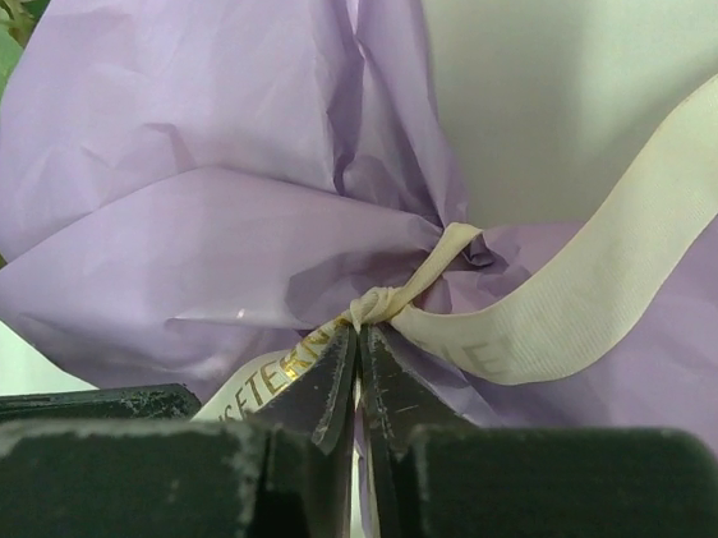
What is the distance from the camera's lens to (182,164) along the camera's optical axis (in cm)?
17.2

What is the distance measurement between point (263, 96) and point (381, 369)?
106 millimetres

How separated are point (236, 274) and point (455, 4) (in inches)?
5.21

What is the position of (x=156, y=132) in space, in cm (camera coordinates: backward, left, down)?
(-17.3, 7.1, -4.8)

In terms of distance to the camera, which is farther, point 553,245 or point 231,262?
point 231,262

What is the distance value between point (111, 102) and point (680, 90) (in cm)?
19.0

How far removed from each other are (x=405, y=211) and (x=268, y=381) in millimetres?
69

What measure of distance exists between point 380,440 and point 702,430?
87 millimetres

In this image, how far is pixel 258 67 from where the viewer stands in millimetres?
166

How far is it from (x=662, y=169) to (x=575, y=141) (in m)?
0.053

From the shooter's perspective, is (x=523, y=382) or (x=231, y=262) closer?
(x=523, y=382)

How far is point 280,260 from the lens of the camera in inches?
6.07

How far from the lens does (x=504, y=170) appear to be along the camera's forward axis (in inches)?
7.31

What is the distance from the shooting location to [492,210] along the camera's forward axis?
0.620 ft

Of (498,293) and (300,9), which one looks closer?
(498,293)

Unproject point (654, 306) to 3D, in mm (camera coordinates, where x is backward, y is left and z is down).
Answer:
(-120, -73, 9)

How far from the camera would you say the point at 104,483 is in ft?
0.102

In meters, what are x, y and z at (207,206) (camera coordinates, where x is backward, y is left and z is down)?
(-0.161, 0.049, -0.021)

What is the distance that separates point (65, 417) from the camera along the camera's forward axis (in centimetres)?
15.6

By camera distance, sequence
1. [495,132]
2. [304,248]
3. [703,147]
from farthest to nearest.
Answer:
[495,132] > [304,248] > [703,147]

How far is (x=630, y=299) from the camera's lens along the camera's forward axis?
0.120 metres

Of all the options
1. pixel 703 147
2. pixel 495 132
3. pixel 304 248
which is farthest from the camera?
pixel 495 132

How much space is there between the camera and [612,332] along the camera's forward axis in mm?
122
